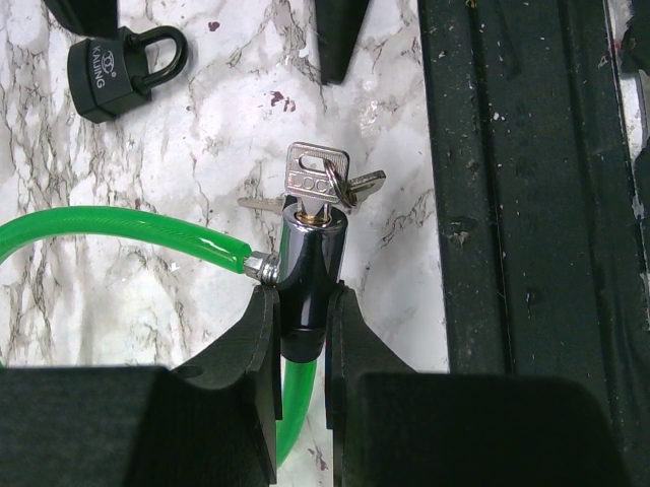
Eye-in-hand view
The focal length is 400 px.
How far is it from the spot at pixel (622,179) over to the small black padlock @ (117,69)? 31.2 centimetres
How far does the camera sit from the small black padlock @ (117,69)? 27.1 centimetres
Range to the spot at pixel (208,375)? 7.2 centimetres
